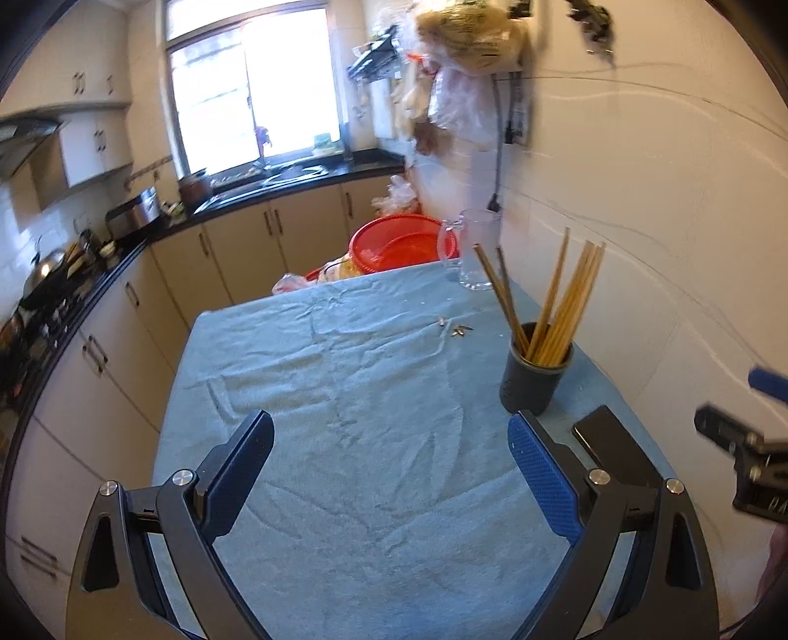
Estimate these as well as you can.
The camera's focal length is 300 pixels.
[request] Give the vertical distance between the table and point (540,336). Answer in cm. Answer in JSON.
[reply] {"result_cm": 9.1}
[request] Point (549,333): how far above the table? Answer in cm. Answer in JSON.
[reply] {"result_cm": 9.5}
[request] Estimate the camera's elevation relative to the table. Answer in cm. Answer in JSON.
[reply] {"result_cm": 33.1}
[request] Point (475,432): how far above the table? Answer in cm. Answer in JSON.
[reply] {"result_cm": 0.0}
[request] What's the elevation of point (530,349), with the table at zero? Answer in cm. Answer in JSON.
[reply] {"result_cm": 8.1}
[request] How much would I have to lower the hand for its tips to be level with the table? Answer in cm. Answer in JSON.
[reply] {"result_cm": 22.2}
